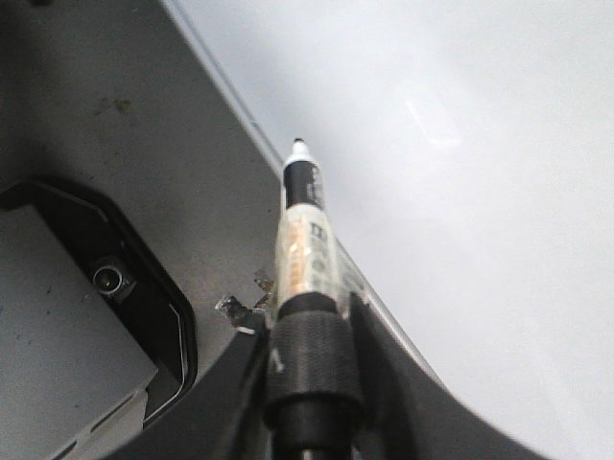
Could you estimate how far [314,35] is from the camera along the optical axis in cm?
34.0

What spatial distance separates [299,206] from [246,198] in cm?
96.0

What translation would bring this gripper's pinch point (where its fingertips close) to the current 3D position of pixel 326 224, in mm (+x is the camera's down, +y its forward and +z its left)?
(-30, 14, -3)

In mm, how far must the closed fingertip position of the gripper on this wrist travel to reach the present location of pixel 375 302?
339

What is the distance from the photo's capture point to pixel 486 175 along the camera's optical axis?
307mm

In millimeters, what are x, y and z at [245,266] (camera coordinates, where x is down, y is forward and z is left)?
(109, 1077, 135)

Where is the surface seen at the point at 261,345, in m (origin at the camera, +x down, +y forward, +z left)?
(0.027, 0.100, 0.009)

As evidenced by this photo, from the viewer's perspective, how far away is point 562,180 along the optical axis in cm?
27.9

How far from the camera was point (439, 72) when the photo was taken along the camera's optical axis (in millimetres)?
292

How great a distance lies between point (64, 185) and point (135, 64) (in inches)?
12.10

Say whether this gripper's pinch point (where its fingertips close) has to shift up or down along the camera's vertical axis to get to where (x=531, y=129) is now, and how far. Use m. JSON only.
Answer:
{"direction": "up", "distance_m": 0.083}

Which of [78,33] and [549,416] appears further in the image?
[78,33]

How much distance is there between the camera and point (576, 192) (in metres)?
0.277

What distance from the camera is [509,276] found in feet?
1.097

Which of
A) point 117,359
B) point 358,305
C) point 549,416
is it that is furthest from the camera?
point 117,359

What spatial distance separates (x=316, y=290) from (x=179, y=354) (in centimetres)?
89.4

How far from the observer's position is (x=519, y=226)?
0.310 metres

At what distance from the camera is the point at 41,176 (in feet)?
3.221

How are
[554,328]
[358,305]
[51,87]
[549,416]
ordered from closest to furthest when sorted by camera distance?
[358,305]
[554,328]
[549,416]
[51,87]

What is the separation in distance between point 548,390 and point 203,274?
810 mm

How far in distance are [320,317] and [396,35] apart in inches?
9.62

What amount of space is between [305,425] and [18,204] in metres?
0.947

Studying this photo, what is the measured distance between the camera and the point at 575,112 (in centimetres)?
25.8

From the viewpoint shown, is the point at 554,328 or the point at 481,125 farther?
the point at 554,328

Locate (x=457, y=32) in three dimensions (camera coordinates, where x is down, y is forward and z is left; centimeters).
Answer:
(-10.8, 27.5, -8.8)

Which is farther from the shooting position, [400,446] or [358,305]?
[358,305]

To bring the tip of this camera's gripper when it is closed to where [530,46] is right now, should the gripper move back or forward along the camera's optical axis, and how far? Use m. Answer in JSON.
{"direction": "forward", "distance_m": 0.139}
